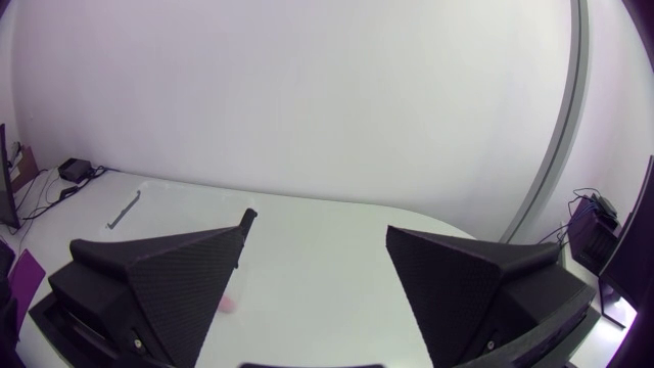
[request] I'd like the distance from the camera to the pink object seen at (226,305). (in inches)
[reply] 15.1 inches.
